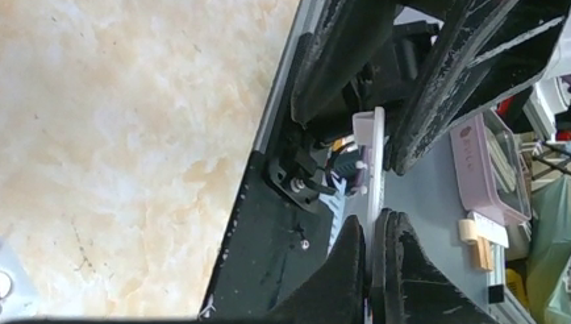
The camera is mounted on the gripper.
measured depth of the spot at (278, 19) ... 0.590 m
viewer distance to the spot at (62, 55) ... 0.378 m
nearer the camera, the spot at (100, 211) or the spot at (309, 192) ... The spot at (100, 211)
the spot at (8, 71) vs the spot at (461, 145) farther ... The spot at (461, 145)
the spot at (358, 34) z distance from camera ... 0.181 m
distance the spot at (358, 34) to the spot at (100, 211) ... 0.242 m
